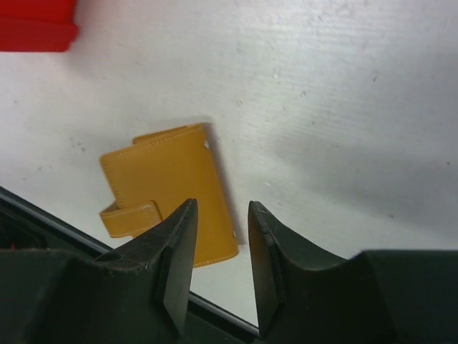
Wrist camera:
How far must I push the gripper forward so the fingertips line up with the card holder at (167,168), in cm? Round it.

~5 centimeters

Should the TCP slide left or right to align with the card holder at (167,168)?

left

